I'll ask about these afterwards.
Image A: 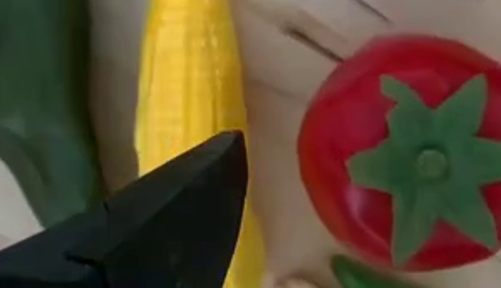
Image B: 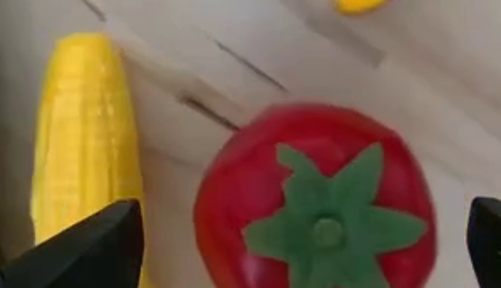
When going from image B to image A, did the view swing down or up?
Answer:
Down
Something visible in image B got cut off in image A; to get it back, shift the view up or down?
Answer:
Up
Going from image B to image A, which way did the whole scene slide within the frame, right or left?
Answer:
Right
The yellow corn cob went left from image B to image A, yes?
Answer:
No
